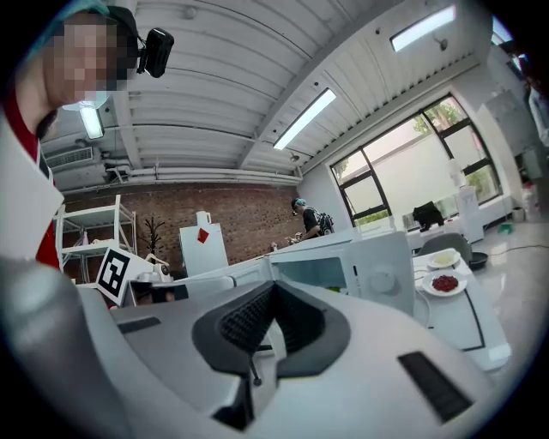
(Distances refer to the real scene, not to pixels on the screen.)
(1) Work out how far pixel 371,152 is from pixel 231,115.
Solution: 2.88m.
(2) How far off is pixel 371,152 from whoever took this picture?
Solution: 2.31m.
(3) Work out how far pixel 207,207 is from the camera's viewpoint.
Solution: 2.25m.
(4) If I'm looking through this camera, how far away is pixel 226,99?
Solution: 1.28m.
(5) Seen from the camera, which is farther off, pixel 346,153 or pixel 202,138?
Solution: Pixel 346,153.
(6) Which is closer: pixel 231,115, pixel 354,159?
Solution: Pixel 231,115.
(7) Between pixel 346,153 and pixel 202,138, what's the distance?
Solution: 3.04m.
